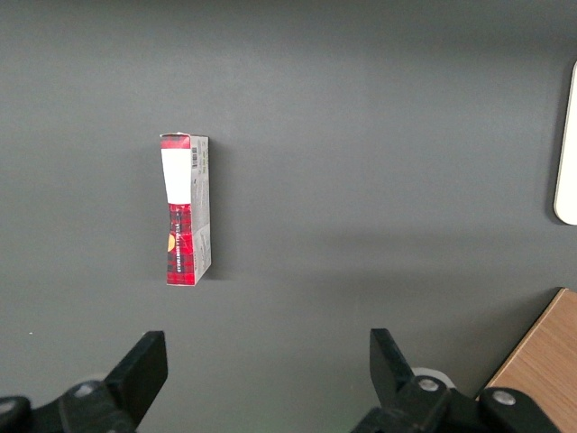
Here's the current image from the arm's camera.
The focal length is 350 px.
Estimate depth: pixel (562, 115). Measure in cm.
around 52 cm

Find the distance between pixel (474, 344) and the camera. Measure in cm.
around 60 cm

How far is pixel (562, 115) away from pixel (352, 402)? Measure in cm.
around 58 cm

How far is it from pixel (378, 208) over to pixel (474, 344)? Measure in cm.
around 30 cm

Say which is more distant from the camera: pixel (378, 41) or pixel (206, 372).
pixel (206, 372)

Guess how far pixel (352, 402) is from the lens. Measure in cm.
around 63 cm

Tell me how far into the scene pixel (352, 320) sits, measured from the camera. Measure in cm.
around 59 cm

